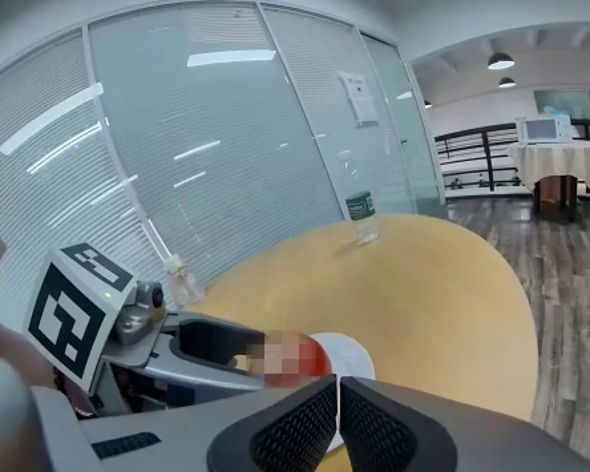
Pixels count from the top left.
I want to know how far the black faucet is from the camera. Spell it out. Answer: Not found
